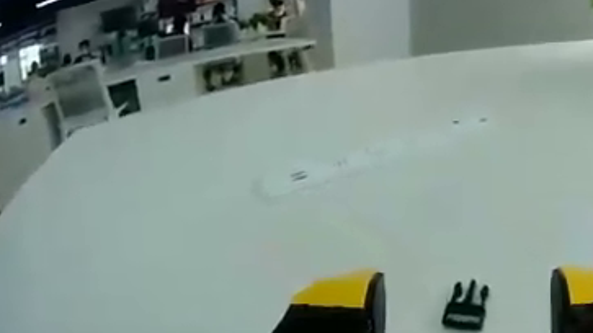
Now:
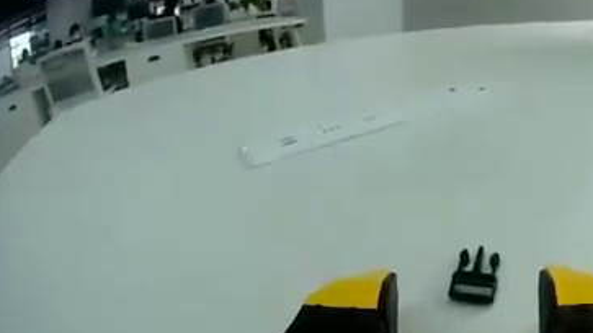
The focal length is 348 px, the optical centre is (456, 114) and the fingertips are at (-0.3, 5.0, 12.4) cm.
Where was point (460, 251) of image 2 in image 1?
[454, 284]
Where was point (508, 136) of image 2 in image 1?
[507, 169]
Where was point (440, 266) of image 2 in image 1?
[435, 298]
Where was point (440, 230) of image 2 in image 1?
[437, 263]
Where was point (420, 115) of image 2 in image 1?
[424, 147]
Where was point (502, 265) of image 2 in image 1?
[490, 296]
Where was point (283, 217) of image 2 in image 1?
[294, 250]
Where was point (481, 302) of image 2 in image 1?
[470, 329]
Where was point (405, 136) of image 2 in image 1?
[409, 169]
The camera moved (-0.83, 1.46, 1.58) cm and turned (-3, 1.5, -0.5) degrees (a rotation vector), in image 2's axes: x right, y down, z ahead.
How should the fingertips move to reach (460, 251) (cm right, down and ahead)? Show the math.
Same point in image 1: (454, 284)
Lens distortion: too large to triangulate
Depth by eye ≈ 16.3 cm
Right of the camera ≈ 0.2 cm
Down from the camera ≈ 6.8 cm
Offset = (right, down, depth) − fingertips = (0.2, 6.8, 16.3) − (-0.3, 5.0, 12.4) = (0.5, 1.8, 3.9) cm
Between the fingers? no
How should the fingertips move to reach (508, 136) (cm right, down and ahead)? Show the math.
Same point in image 1: (507, 169)
Lens distortion: small
With the camera's turn undone = (507, 169) rotated by (3, -1.5, 0.5) degrees = (497, 151)
Parallax in y = 151 − 136 = 15 px
Pixels from centre = 151 − 114 = 37 px
Depth = (focal length × move down − pixels from centre × move ahead) ÷ parallax = (348 × 1.46 − 37 × 1.58) ÷ 15 = (508.08 − 58.46) ÷ 15 = 449.62 ÷ 15 = 30.0 cm
Right of the camera = (x − centre x) × depth ÷ focal length = (508 − 456) × 30.0 ÷ 348 = 4.5 cm
Down from the camera = (y − centre y) × depth ÷ focal length = (136 − 114) × 30.0 ÷ 348 = 1.9 cm
Offset = (right, down, depth) − fingertips = (4.5, 1.9, 30.0) − (-0.3, 5.0, 12.4) = (4.8, -3.1, 17.6) cm
Between the fingers? no
